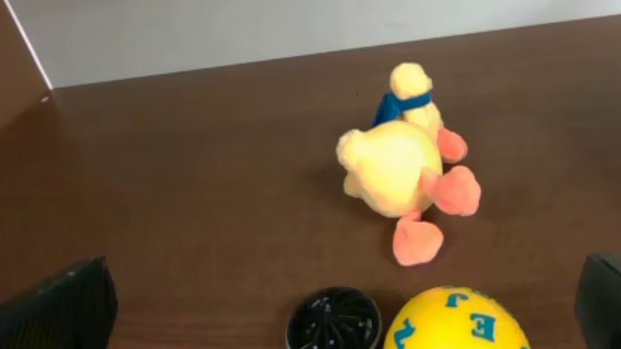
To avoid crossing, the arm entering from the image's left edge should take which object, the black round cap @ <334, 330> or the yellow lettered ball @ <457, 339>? the black round cap
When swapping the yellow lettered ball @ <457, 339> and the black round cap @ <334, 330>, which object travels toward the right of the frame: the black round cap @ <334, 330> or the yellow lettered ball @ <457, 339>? the black round cap
